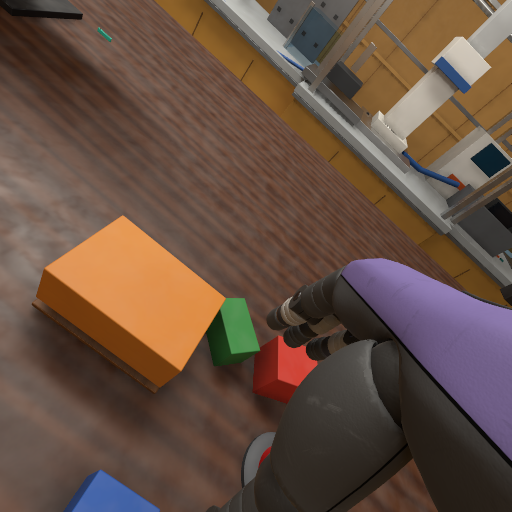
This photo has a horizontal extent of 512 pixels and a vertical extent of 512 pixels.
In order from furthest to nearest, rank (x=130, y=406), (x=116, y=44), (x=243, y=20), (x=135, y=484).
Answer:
(x=243, y=20) → (x=116, y=44) → (x=130, y=406) → (x=135, y=484)

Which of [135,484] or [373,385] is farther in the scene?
[135,484]

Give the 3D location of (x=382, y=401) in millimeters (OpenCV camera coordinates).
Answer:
(29, 33, 73)

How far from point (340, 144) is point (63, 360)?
2.089 m

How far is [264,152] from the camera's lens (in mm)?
1123

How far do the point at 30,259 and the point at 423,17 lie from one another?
6.420m

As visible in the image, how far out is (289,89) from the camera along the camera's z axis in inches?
87.63

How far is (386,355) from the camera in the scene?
0.251ft

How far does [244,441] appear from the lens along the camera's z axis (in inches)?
19.38

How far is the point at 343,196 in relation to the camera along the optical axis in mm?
1329

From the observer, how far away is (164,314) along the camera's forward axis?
0.416m

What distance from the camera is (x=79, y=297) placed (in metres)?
0.370

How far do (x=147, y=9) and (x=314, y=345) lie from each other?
1.527 meters

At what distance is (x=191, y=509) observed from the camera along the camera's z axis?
1.321 feet

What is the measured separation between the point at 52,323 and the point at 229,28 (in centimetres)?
236.9

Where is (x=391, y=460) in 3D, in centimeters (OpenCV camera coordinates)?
(3.1, 4.6, 7.2)

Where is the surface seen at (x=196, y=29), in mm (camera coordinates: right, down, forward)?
(-416, -1585, 2211)

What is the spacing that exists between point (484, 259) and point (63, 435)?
270.2 cm

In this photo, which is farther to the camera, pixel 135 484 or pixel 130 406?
pixel 130 406

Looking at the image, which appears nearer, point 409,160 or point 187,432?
point 187,432

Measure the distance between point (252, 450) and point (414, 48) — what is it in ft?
21.012

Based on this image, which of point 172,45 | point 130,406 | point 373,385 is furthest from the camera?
point 172,45

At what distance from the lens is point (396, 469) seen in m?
0.074
